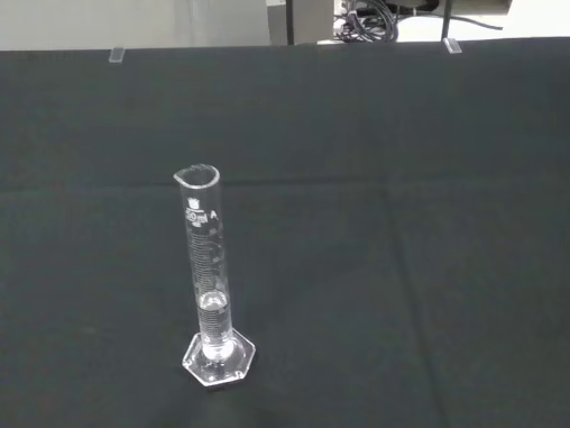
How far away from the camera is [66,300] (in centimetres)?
64.6

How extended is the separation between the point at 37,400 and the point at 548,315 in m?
0.450

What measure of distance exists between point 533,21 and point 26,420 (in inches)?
67.16

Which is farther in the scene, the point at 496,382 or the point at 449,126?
the point at 449,126

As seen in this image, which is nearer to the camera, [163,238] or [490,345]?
[490,345]

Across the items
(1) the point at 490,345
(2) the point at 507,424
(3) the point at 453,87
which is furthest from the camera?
(3) the point at 453,87

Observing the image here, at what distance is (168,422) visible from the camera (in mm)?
544

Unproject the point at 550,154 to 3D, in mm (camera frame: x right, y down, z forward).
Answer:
(318, -71, 821)

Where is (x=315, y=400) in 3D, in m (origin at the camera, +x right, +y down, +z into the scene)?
(0.025, 0.152, 0.558)

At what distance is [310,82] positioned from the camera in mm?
955

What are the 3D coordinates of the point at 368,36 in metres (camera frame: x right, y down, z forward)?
(0.302, -0.642, 2.488)

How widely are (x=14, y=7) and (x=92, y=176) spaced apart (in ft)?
4.358

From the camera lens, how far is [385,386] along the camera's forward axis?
0.568m

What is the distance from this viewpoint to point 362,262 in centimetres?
68.1

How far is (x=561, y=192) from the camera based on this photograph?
0.766 metres

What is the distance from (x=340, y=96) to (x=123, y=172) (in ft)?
1.021

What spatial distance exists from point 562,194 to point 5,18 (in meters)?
1.654

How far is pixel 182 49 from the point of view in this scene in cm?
102.1

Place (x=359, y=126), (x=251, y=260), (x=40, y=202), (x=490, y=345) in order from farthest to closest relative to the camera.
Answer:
(x=359, y=126)
(x=40, y=202)
(x=251, y=260)
(x=490, y=345)

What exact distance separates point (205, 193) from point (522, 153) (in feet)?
1.637

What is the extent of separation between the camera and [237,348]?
0.585m

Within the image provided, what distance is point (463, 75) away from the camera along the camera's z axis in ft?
3.181

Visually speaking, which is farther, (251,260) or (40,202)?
(40,202)
